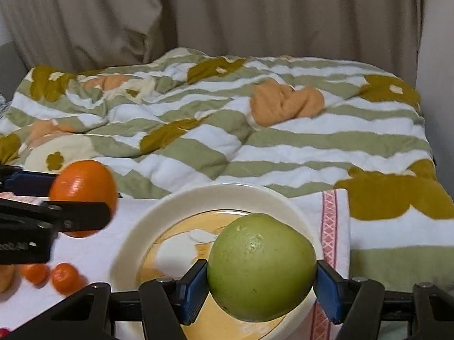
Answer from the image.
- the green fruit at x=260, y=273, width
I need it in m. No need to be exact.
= 0.05
